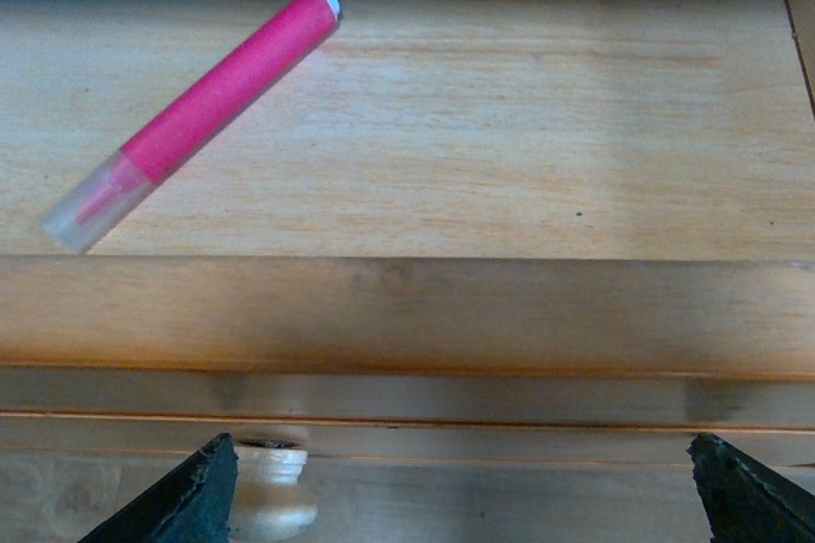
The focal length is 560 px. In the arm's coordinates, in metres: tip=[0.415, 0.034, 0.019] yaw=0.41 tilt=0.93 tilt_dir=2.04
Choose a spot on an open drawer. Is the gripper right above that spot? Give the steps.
Open drawer: at (408, 316)
Going straight down, the gripper lands at: (453, 447)
Error right in the image ≈ -0.006 m
Error up in the image ≈ 0.010 m
Image right, in the arm's axes = (cos(yaw), sin(yaw)) = (cos(0.41), sin(0.41)) = (0.917, 0.399)
Image up, in the arm's axes = (-sin(yaw), cos(yaw)) = (-0.399, 0.917)
Move = error right × image right + error up × image up = -0.006 × (0.917, 0.399) + 0.010 × (-0.399, 0.917) = (-0.009, 0.007) m
New position = tip + move = (0.415, 0.034) + (-0.009, 0.007) = (0.406, 0.041) m
Distance to move = √((-0.009)² + 0.007²) = 0.011 m
Lined up (within 0.02 m)? 0.011 < 0.02, so yes
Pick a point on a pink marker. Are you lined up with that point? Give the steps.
Pink marker: at (189, 117)
Going straight down, the gripper lands at: (453, 447)
Error right in the image ≈ -0.088 m
Error up in the image ≈ 0.119 m
Image right, in the arm's axes = (cos(yaw), sin(yaw)) = (cos(0.41), sin(0.41)) = (0.917, 0.399)
Image up, in the arm's axes = (-sin(yaw), cos(yaw)) = (-0.399, 0.917)
Move = error right × image right + error up × image up = -0.088 × (0.917, 0.399) + 0.119 × (-0.399, 0.917) = (-0.128, 0.074) m
New position = tip + move = (0.415, 0.034) + (-0.128, 0.074) = (0.287, 0.108) m
Distance to move = √((-0.128)² + 0.074²) = 0.148 m
Lined up (within 0.02 m)? 0.148 ≥ 0.02, so no
